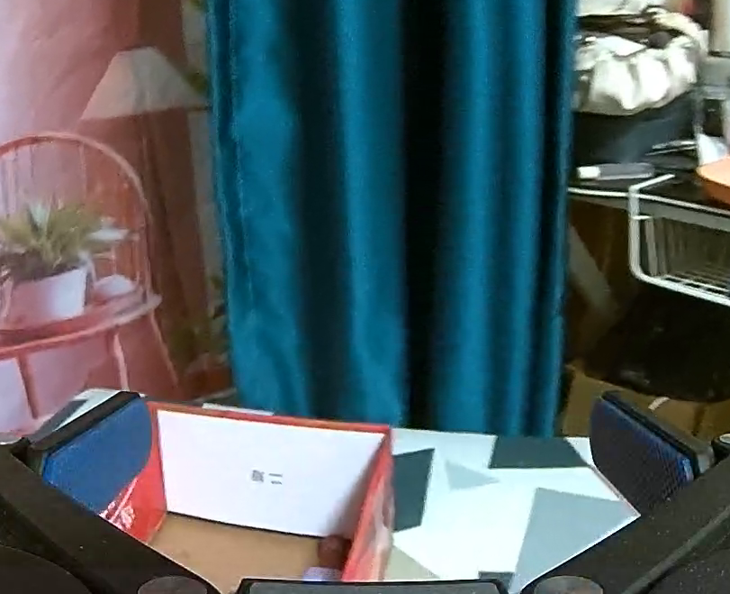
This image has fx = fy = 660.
The image puts the point at <507, 317> at a depth of 35.5 in.
The image puts the point at <351, 276> at a depth of 29.1 in.
The image puts the point at <336, 219> at a depth of 28.3 in.
The image puts the point at <325, 442> at a depth of 22.9 in.
The image puts the point at <148, 152> at a depth of 49.1 in.
The image puts the point at <6, 329> at a depth of 44.2 in.
Looking through the camera, the point at <597, 219> is about 48.5 in away.
